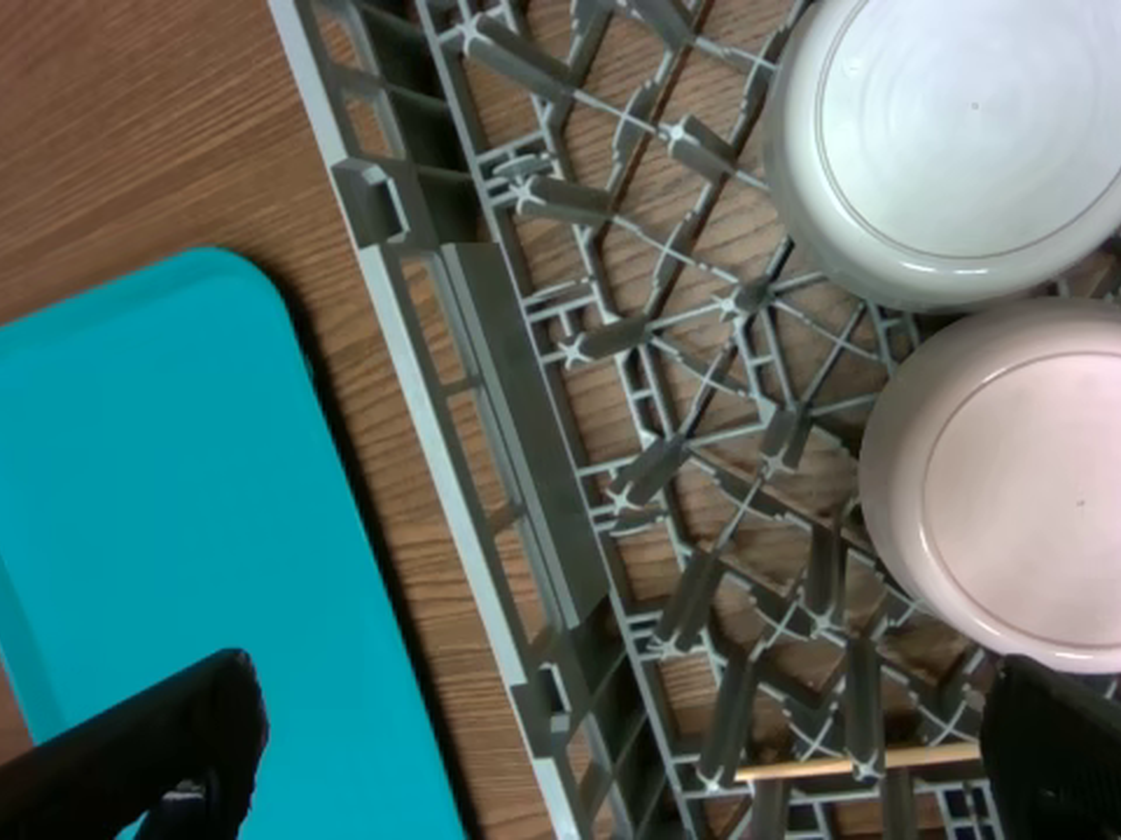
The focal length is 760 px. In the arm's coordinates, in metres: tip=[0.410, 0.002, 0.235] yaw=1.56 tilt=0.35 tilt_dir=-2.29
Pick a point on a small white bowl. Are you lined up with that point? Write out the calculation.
Small white bowl: pixel (1080, 491)
Spot straight below the gripper: (772, 396)
Offset right in the image ~ 0.089 m
Offset up in the image ~ -0.007 m
Image right, in the arm's axes = (cos(yaw), sin(yaw)) = (cos(1.56), sin(1.56)) = (0.011, 1.000)
Image up, in the arm's axes = (-sin(yaw), cos(yaw)) = (-1.000, 0.011)
Move = offset right * image right + offset up * image up = 0.089 * (0.011, 1.000) + (-0.007) * (-1.000, 0.011) = (0.008, 0.089) m
Target = tip + move = (0.410, 0.002) + (0.008, 0.089) = (0.418, 0.091) m
Distance to move = sqrt(0.008**2 + 0.089**2) = 0.089 m
Lined up (within 0.02 m)? 0.089 >= 0.02, so no
